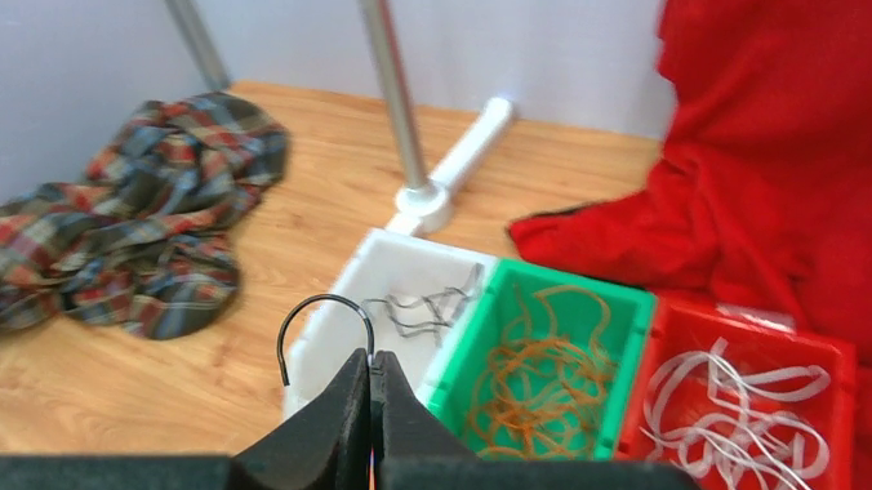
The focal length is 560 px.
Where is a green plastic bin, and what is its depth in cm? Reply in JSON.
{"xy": [521, 279], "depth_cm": 43.8}
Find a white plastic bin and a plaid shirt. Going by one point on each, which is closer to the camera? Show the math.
White plastic bin: pixel (400, 266), depth ≈ 50.4 cm
Plaid shirt: pixel (103, 250), depth ≈ 57.1 cm
Comparison: 50.4 < 57.1
Closer to the camera: white plastic bin
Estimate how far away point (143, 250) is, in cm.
57.7
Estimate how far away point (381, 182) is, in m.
0.659
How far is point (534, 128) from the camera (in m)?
0.664
